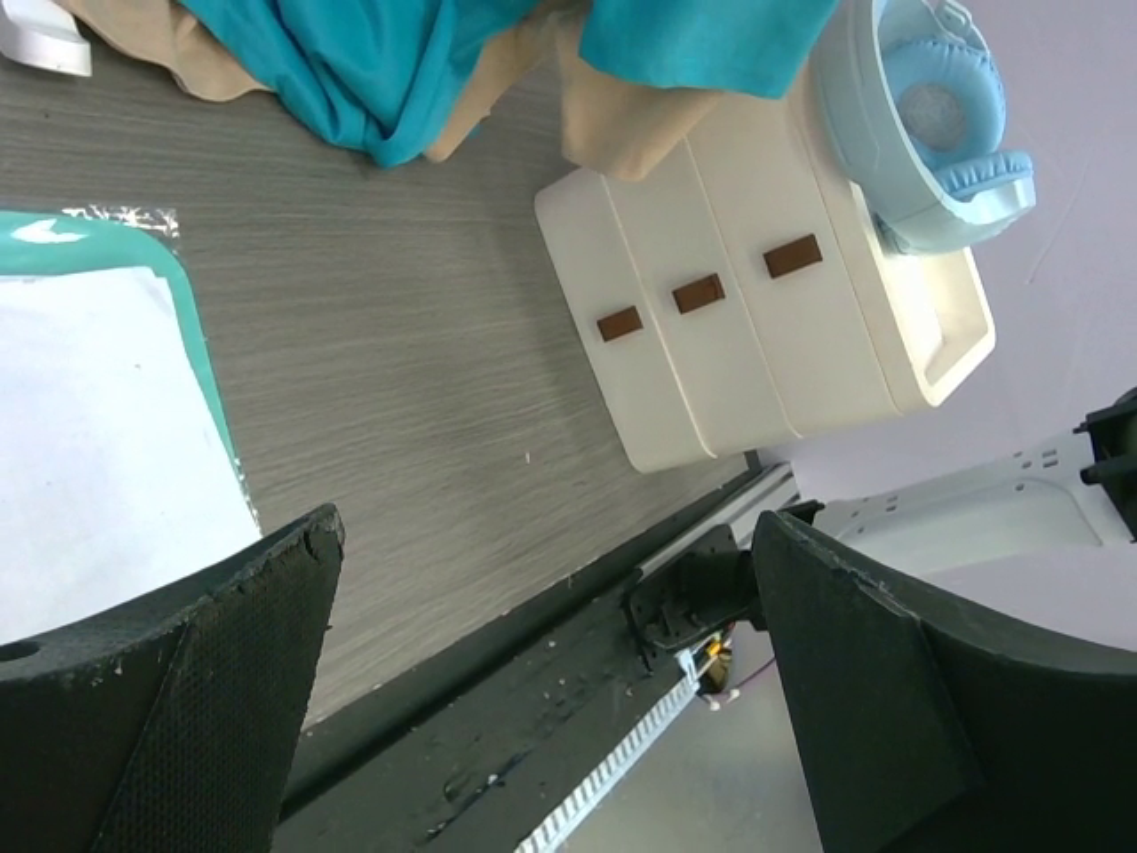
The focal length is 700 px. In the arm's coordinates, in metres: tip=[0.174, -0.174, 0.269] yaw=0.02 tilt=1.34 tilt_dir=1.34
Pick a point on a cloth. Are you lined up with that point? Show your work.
Cloth: pixel (151, 31)
Going straight down, the gripper lands at: (137, 605)
Offset right in the image ≈ -0.055 m
Offset up in the image ≈ 0.287 m
Image right, in the arm's axes = (cos(yaw), sin(yaw)) = (cos(0.02), sin(0.02)) = (1.000, 0.020)
Image up, in the arm's axes = (-sin(yaw), cos(yaw)) = (-0.020, 1.000)
Move = offset right × image right + offset up × image up = -0.055 × (1.000, 0.020) + 0.287 × (-0.020, 1.000) = (-0.061, 0.286) m
Goal = tip + move = (0.174, -0.174) + (-0.061, 0.286) = (0.113, 0.112) m
Length of the move = √((-0.061)² + 0.286²) = 0.292 m
Lined up (within 0.02 m)? 0.292 ≥ 0.02, so no
